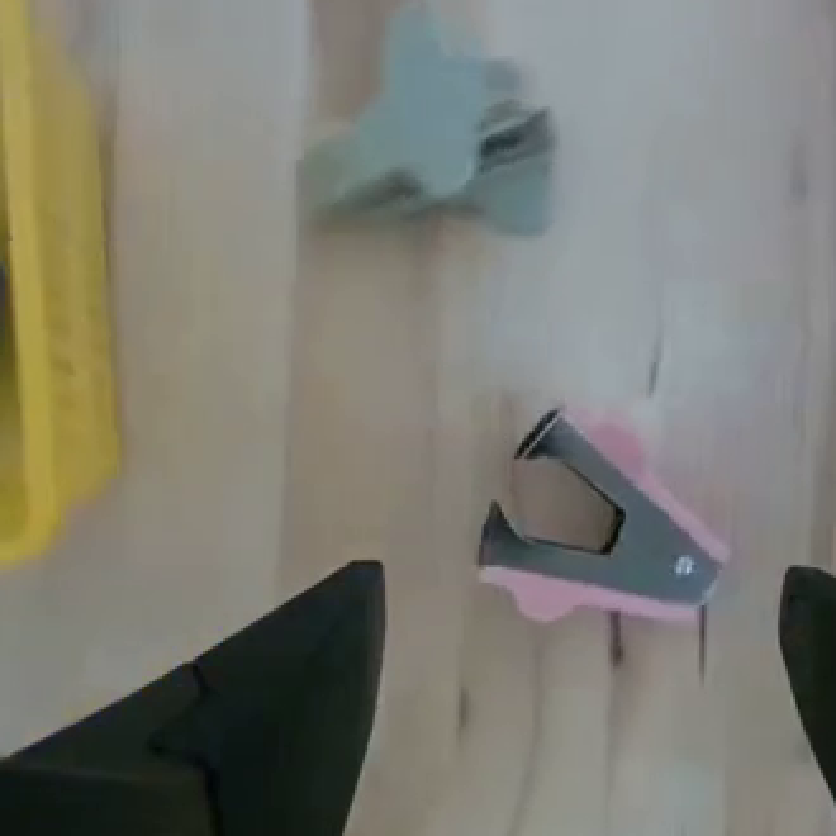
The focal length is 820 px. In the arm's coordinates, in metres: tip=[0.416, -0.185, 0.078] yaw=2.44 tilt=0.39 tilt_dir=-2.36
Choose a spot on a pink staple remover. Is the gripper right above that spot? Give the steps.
Pink staple remover: at (649, 576)
Spot straight below the gripper: (546, 554)
Error right in the picture ≈ 0.023 m
Error up in the picture ≈ -0.005 m
Picture right, in the arm's axes = (cos(yaw), sin(yaw)) = (cos(2.44), sin(2.44)) = (-0.764, 0.645)
Picture up, in the arm's axes = (-sin(yaw), cos(yaw)) = (-0.645, -0.764)
Move = error right * picture right + error up * picture up = 0.023 * (-0.764, 0.645) + (-0.005) * (-0.645, -0.764) = (-0.014, 0.019) m
Target = tip + move = (0.416, -0.185) + (-0.014, 0.019) = (0.402, -0.166) m
Distance to move = sqrt((-0.014)^2 + 0.019^2) = 0.024 m
Lined up (within 0.02 m)? 0.024 >= 0.02, so no
